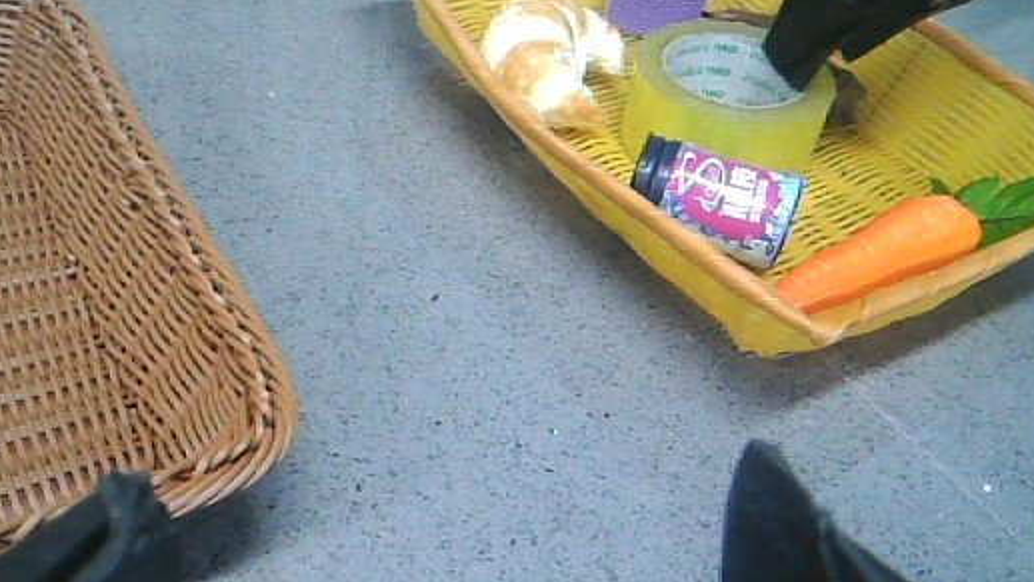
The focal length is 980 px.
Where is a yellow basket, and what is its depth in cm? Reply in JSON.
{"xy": [875, 311], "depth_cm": 37.7}
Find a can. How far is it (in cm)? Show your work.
Position in the image: (717, 197)
Endpoints: (636, 178), (788, 224)
Size in the image = √((788 − 636)² + (224 − 178)²) = 159 px
Actual size ≈ 7.4 cm
Depth = focal length × actual size / size in the image = 980 × 7.4 / 159 = 45.6 cm
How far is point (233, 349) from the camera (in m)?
0.32
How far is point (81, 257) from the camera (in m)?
0.41
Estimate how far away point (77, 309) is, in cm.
39.9
